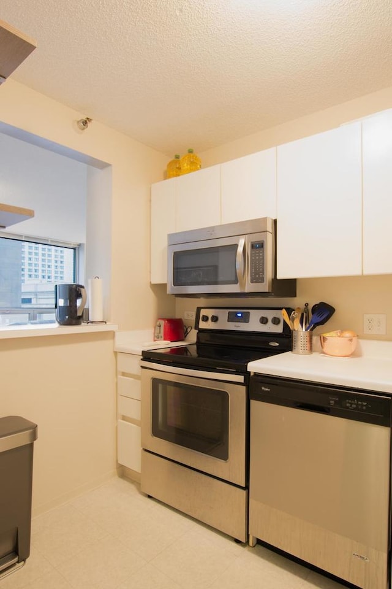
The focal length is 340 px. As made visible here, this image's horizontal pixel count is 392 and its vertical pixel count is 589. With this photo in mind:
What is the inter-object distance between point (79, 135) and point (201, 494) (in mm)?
2233

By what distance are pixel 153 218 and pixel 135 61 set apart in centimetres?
104

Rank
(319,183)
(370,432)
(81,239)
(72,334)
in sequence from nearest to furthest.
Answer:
(370,432) → (319,183) → (72,334) → (81,239)

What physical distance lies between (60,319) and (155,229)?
0.94m

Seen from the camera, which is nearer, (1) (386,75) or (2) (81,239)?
(1) (386,75)

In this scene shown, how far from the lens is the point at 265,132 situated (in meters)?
2.36

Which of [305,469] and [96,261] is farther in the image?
[96,261]

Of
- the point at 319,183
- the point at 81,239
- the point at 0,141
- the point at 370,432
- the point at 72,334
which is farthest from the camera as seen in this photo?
the point at 81,239

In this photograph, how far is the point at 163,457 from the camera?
198 cm

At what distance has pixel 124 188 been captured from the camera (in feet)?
7.97

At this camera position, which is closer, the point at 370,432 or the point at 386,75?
the point at 370,432

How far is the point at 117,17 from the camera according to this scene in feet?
4.71

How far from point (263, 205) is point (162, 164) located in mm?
1145

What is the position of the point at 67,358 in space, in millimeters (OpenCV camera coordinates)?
(-795, 397, 2100)

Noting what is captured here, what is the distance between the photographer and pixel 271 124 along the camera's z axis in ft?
7.54

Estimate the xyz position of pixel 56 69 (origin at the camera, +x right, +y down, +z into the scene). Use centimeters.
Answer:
(-72, -117, 176)

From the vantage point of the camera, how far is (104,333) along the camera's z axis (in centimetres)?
230

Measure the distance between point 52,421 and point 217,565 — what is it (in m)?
1.16

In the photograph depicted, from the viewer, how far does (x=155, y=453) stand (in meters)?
2.03

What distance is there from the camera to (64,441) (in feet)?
6.79

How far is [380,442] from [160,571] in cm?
112

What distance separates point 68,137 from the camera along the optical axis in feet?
6.88

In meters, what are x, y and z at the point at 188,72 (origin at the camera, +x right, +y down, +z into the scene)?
(-0.04, -1.16, 1.77)
